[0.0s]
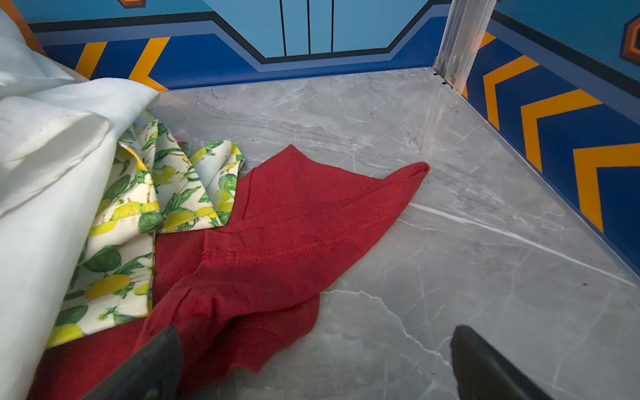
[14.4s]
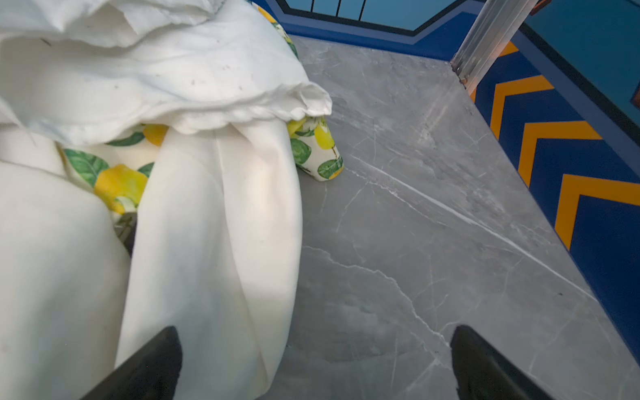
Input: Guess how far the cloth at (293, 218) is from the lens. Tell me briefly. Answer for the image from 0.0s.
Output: That's 0.221 m.
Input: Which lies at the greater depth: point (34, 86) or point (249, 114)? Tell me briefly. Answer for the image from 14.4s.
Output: The more distant is point (249, 114).
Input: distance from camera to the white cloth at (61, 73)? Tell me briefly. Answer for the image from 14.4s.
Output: Somewhere near 0.095 m.
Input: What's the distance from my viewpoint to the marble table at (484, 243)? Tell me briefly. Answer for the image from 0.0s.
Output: Close to 0.219 m.
